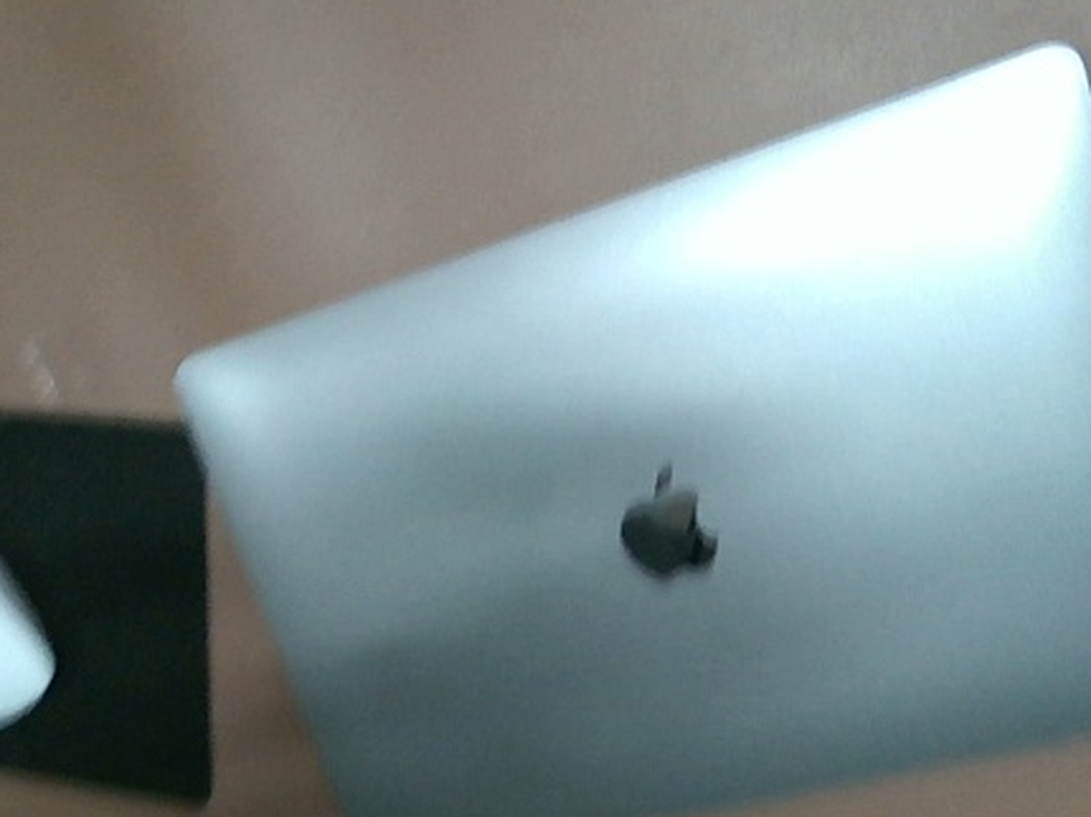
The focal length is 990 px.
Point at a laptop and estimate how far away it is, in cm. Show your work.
Location: (752, 483)
Endpoints: (625, 198), (761, 797)
Size in the image = √((761 - 625)² + (797 - 198)²) = 614 px
Actual size ≈ 21.0 cm
Depth = focal length × actual size / size in the image = 990 × 21.0 / 614 = 33.9 cm
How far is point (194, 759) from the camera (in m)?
0.402
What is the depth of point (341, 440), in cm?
34.9
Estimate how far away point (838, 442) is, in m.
0.314
